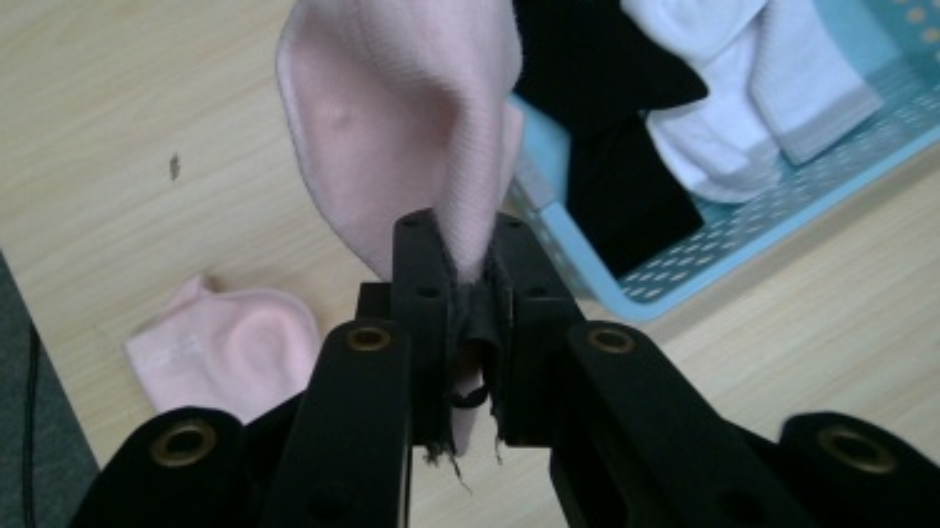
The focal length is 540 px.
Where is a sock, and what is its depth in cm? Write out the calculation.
Position in the image: (813, 96)
Opposite edges: (763, 18), (839, 135)
Span in pixels = √((839 - 763)² + (135 - 18)²) = 140 px
True span ≈ 8.5 cm
Depth = focal length · true span / span in pixels = 540 · 8.5 / 140 = 32.8 cm
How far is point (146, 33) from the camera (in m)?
0.339
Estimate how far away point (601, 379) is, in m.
0.065
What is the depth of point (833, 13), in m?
0.351
